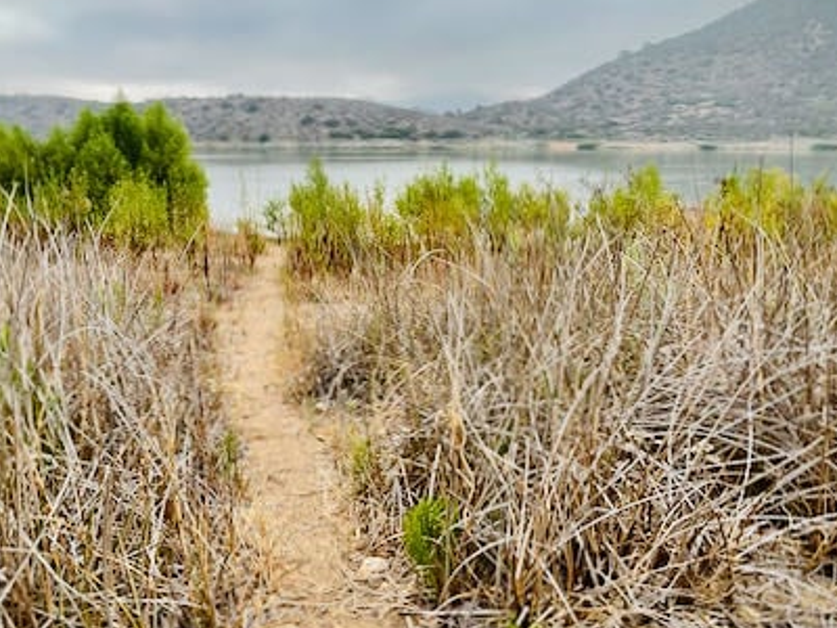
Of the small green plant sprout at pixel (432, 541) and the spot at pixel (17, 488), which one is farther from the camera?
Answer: the small green plant sprout at pixel (432, 541)
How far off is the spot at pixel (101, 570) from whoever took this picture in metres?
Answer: 2.26 meters
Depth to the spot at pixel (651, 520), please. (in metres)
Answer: 2.49 meters
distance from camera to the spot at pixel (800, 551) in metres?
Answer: 2.57 meters
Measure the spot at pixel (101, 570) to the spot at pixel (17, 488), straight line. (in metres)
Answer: 0.35 meters
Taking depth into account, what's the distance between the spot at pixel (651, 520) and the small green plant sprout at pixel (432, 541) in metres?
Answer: 0.71 meters
